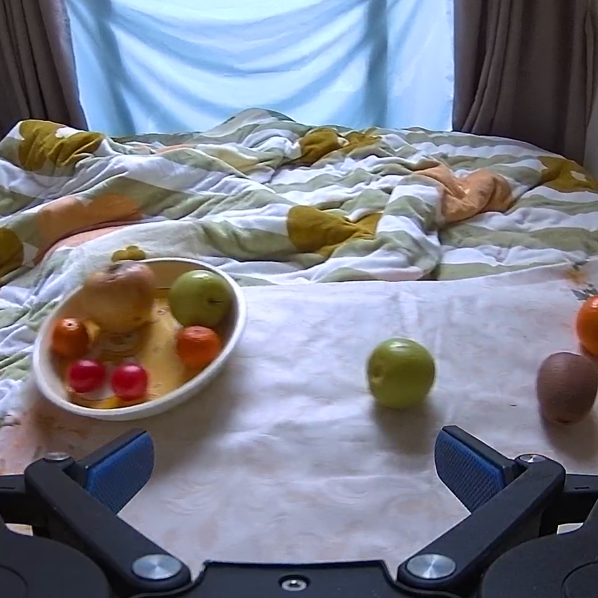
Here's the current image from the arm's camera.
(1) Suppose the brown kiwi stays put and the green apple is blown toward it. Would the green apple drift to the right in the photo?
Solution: yes
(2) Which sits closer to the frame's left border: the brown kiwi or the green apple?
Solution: the green apple
